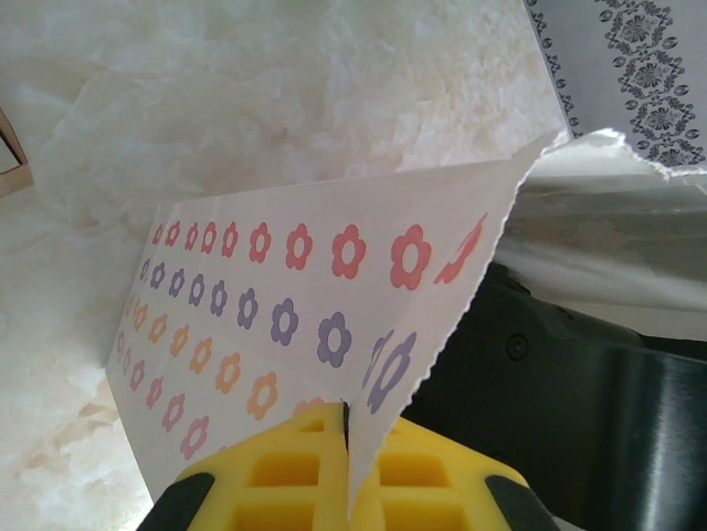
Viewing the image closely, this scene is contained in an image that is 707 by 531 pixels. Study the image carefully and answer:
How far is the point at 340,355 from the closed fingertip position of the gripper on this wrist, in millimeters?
17

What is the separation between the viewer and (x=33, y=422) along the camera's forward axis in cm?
25.2

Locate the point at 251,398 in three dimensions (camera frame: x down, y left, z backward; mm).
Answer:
(37, 27, -125)

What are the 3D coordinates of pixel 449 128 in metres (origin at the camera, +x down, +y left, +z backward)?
(-0.144, -0.105, -0.445)

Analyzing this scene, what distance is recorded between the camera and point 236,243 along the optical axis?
168mm

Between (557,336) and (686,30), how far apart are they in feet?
1.978

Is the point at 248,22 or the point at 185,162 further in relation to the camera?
the point at 248,22

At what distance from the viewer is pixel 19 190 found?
24.8 cm

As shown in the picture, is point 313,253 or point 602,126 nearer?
point 313,253

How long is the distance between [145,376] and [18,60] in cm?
20.0

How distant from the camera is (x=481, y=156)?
47.1 cm

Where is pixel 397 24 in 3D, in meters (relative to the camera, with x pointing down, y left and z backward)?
(-0.230, -0.048, -0.406)

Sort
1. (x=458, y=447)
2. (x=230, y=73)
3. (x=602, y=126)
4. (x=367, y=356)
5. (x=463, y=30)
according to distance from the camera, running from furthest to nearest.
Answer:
1. (x=602, y=126)
2. (x=463, y=30)
3. (x=230, y=73)
4. (x=367, y=356)
5. (x=458, y=447)

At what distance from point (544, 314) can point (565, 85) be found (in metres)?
0.643

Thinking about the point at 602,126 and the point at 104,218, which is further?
the point at 602,126

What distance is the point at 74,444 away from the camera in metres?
0.263

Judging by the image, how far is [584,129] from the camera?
635 millimetres

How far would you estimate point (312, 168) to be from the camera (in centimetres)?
35.5

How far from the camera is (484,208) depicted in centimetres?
8.0

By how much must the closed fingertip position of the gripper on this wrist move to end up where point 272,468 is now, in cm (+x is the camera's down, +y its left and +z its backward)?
(-0.1, 1.3, 2.2)

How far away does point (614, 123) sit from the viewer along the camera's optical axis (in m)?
0.601

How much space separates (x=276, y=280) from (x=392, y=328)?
0.183 feet

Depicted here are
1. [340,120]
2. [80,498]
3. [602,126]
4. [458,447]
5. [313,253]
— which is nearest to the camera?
[458,447]

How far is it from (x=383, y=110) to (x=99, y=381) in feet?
1.027

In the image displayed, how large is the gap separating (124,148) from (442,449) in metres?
0.282

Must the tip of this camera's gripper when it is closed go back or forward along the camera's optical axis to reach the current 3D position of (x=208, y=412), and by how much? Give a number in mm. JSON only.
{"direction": "forward", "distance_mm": 49}

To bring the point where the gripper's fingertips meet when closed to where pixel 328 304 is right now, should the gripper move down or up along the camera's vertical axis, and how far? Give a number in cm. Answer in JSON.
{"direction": "up", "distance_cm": 2.5}
